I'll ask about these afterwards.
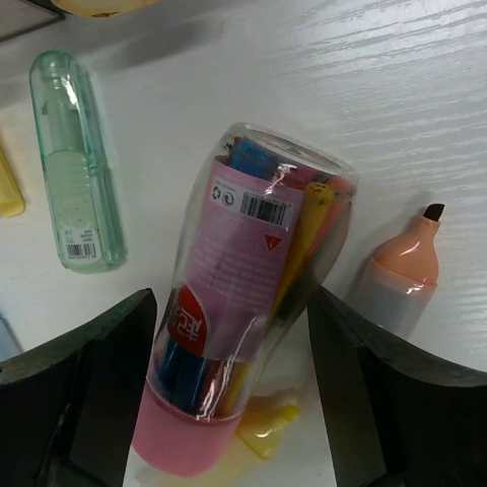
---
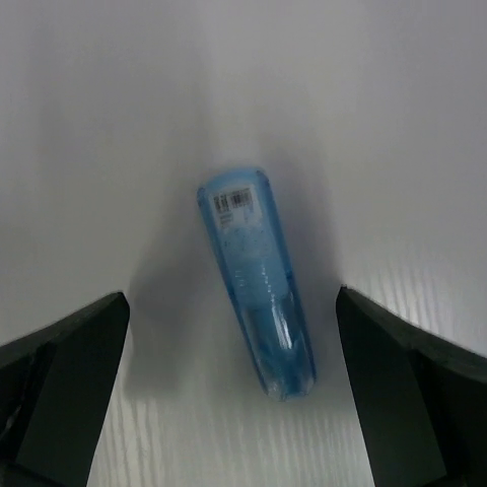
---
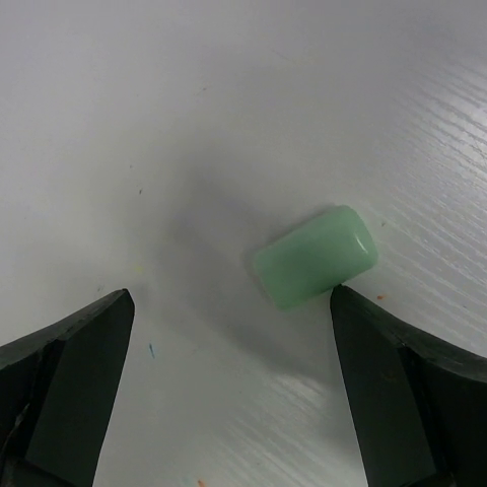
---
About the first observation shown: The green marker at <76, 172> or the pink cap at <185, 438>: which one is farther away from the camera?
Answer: the green marker
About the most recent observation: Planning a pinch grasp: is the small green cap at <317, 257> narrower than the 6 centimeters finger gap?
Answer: yes
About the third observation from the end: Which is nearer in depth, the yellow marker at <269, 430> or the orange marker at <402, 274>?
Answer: the orange marker
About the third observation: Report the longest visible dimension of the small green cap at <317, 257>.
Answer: 4.4 centimeters
